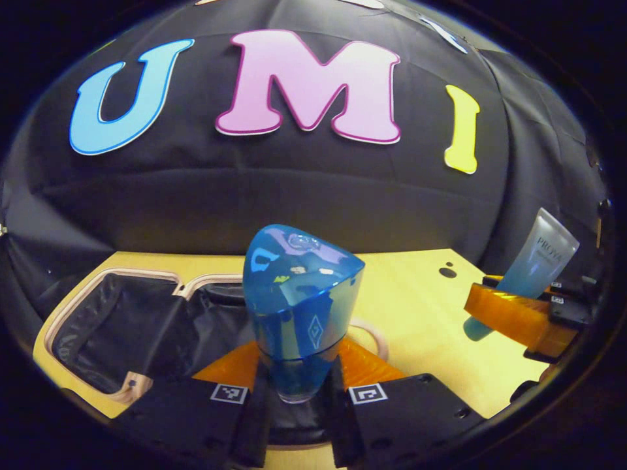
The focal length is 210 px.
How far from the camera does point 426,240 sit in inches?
22.87

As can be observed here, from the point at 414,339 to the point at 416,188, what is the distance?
0.381 meters

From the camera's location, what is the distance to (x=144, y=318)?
0.742 ft

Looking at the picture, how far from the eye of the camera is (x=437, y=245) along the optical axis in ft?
1.973

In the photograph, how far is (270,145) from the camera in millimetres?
351

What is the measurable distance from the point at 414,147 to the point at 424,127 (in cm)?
6.6

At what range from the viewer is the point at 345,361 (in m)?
0.093

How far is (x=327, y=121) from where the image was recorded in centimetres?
34.1

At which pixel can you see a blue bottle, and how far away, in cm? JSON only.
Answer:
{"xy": [301, 307], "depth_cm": 6.1}

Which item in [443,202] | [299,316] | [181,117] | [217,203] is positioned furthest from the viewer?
[443,202]

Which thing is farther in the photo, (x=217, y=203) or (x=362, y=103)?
(x=217, y=203)

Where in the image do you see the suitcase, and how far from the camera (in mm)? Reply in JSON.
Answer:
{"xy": [144, 326], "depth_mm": 210}

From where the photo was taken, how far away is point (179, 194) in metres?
0.372

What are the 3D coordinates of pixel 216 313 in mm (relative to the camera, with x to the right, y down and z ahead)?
(-169, 154, 319)

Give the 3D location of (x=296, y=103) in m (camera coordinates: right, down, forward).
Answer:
(-0.027, -0.267, 0.308)

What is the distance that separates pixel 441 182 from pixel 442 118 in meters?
0.195

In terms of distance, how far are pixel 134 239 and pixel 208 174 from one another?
14.02 inches

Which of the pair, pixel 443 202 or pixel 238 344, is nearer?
pixel 238 344

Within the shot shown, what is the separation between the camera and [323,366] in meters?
0.083
